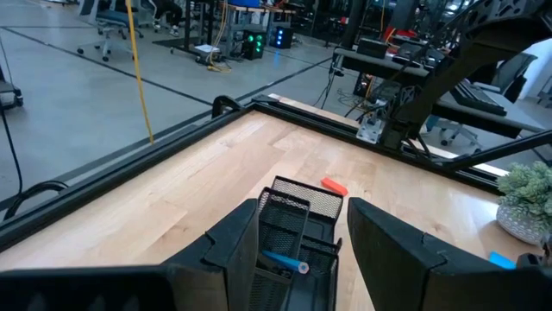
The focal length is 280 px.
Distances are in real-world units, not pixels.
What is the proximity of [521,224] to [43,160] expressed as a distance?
2.179 m

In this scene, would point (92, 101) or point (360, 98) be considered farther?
point (360, 98)

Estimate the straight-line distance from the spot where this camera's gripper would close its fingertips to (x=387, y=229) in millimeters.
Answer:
38

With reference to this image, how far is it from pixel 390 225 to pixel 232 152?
47.9cm

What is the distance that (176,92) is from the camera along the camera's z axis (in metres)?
2.956

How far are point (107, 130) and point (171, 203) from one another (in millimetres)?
2059

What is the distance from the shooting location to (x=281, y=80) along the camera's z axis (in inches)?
160.51

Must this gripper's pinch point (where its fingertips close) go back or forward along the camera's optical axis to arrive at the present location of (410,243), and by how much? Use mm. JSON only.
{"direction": "back", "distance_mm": 41}

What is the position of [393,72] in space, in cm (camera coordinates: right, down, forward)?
(44.0, -32.8, 106.0)

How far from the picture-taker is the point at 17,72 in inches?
102.36

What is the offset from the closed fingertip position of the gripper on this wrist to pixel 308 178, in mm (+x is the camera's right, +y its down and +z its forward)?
(46, 18, 409)

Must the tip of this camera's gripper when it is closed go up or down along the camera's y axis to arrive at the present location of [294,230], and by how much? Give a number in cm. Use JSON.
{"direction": "down", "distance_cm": 5.9}

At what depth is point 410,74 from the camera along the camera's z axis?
1.035m

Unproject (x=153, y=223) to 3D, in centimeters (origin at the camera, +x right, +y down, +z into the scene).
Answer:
(-15.8, 8.3, 35.4)

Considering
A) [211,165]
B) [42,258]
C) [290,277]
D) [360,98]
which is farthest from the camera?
[360,98]

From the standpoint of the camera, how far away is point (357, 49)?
1101mm

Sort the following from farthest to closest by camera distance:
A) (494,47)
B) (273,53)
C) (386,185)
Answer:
(273,53) > (386,185) > (494,47)

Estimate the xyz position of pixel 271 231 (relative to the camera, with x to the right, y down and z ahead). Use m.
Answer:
(-0.008, 0.085, 0.323)

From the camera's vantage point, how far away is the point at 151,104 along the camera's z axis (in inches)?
102.79

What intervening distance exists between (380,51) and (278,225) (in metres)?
0.992

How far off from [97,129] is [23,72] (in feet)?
4.492

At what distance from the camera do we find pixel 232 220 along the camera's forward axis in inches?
3.26

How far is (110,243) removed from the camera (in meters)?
0.316

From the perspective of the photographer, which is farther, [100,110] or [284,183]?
[100,110]

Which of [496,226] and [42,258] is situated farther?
[496,226]

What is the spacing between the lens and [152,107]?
254.5cm

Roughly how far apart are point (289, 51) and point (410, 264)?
5709 mm
